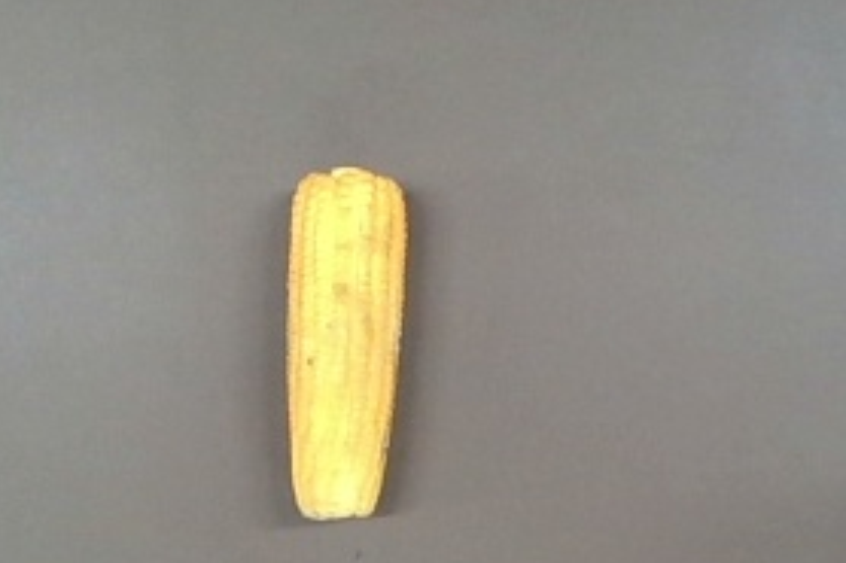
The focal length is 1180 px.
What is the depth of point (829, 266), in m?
0.56
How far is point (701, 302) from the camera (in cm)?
56.1
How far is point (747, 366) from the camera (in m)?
0.56
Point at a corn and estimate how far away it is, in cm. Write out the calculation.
Pixel: (348, 214)
Opposite edges: (339, 519), (350, 169)
Span in the image = √((350 - 339)² + (519 - 169)²) = 350 px
Physical span ≈ 15.3 cm
Distance = focal length · physical span / span in the image = 1180 · 15.3 / 350 = 51.6 cm
